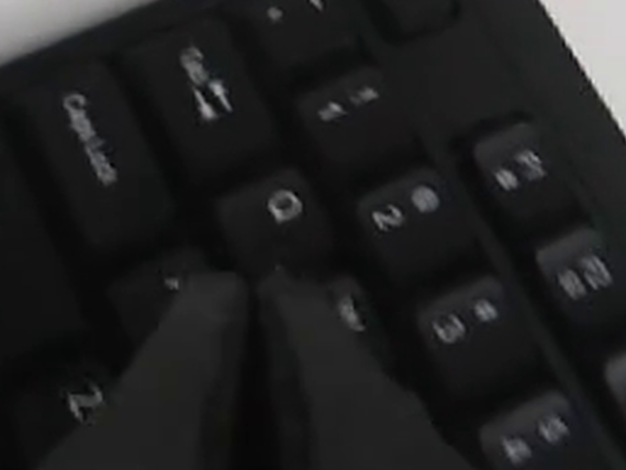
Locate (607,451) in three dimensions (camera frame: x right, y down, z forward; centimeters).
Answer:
(4.1, 3.0, 17.9)

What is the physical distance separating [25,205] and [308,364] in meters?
0.091

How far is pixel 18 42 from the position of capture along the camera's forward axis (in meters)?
0.202

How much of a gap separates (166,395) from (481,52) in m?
0.115

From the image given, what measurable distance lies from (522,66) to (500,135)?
14 millimetres

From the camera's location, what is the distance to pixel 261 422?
4.08 inches

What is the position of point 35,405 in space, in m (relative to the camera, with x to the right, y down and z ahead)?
(-0.039, 0.024, 0.170)

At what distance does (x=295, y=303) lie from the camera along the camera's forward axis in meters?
0.109

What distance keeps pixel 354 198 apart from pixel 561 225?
3.1cm

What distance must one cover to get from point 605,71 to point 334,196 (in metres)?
0.064

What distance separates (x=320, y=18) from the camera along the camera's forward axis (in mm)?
188

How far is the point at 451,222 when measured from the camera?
0.182 m

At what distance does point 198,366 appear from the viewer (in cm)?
9.5

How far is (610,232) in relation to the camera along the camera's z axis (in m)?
0.186

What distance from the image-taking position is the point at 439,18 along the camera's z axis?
19.3cm

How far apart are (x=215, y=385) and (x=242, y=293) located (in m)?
0.019

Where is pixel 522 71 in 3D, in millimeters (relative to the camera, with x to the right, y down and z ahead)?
(33, -26, 192)

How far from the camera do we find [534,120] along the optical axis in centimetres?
18.9
